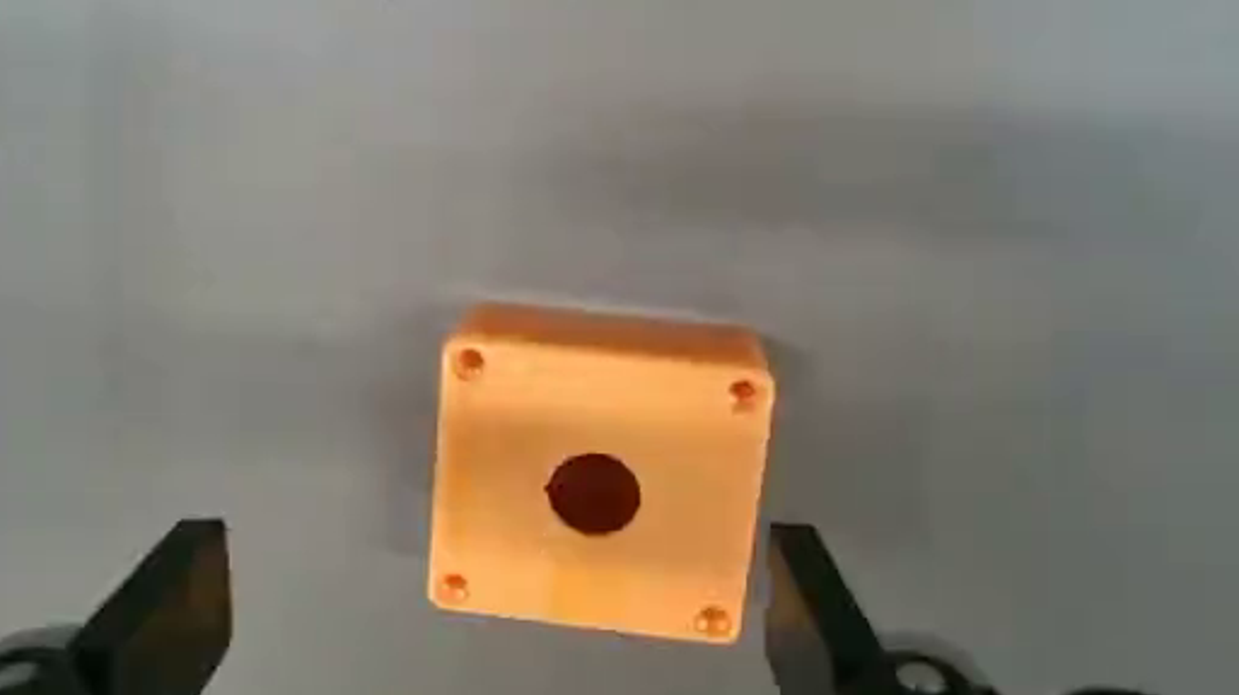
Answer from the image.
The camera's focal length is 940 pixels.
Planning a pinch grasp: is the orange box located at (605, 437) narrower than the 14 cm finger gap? yes
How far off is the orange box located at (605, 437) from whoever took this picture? approx. 22.0 cm
